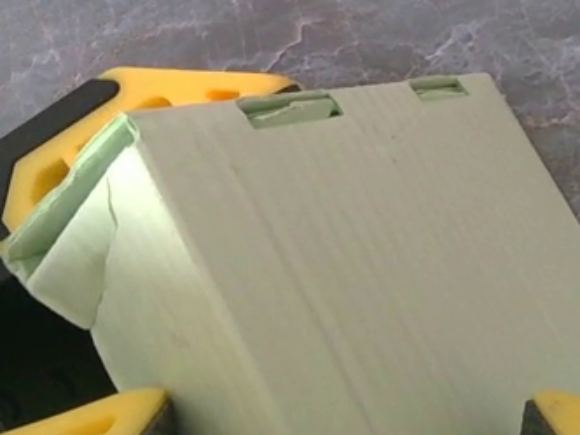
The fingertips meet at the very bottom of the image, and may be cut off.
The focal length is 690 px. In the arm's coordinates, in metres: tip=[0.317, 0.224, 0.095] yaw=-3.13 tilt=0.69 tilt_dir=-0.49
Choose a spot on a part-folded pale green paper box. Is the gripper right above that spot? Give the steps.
Part-folded pale green paper box: at (353, 271)
Spot straight below the gripper: (552, 278)
Offset right in the picture ≈ -0.003 m
Offset up in the picture ≈ 0.020 m
Picture right, in the arm's axes = (cos(yaw), sin(yaw)) = (cos(-3.13), sin(-3.13)) = (-1.000, -0.012)
Picture up, in the arm's axes = (-sin(yaw), cos(yaw)) = (0.012, -1.000)
Move = offset right × picture right + offset up × picture up = -0.003 × (-1.000, -0.012) + 0.020 × (0.012, -1.000) = (0.003, -0.020) m
Target = tip + move = (0.317, 0.224) + (0.003, -0.020) = (0.320, 0.204) m
Distance to move = √(0.003² + (-0.020)²) = 0.02022 m
Lined up (within 0.02 m)? 0.02022 ≥ 0.02, so no
